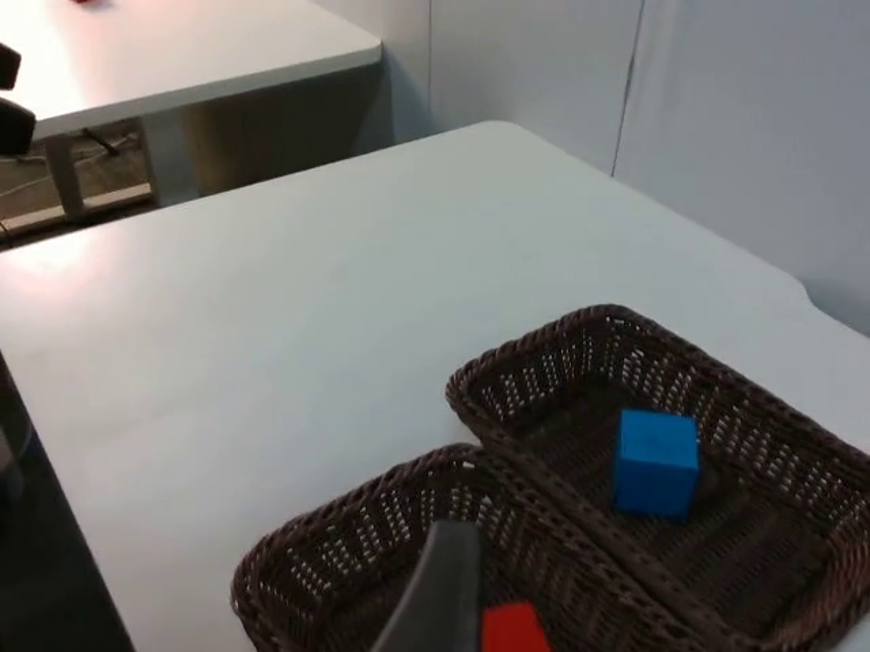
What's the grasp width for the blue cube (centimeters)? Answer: Approximately 5.1 cm.
